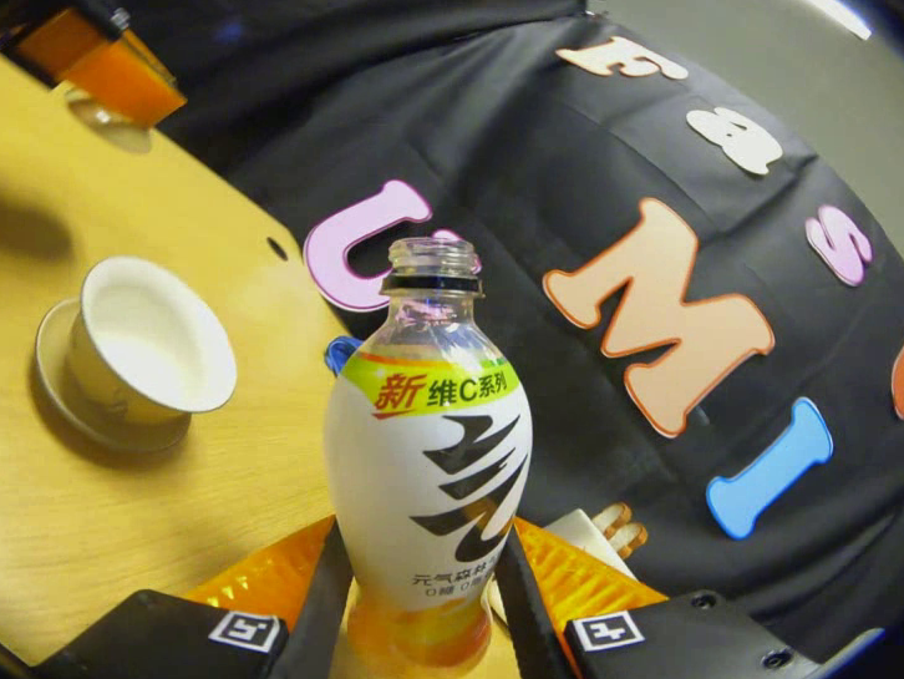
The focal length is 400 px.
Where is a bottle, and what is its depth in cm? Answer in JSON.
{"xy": [430, 415], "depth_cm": 8.8}
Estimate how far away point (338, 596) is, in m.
0.10
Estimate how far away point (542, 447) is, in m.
0.62
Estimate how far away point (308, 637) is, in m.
0.06
